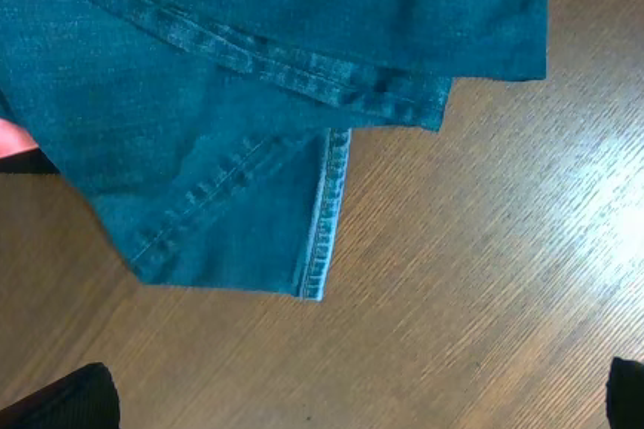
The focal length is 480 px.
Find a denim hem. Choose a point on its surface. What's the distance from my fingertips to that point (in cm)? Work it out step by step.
Where the fingertips would meet: at (344, 392), depth ≈ 9.5 cm
Denim hem: at (339, 140), depth ≈ 27.7 cm
Ahead = object depth - fingertip depth = 27.7 - 9.5 = 18.2 cm
Right of the fingertips ≈ -0.4 cm
Down from the fingertips ≈ -7.8 cm
Distance = √(ahead² + right² + down²) = √(18.2² + (-0.4)² + (-7.8)²) = 19.8 cm
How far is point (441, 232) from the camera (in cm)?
29.5
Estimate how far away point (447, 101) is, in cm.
26.0
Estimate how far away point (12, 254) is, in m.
0.297
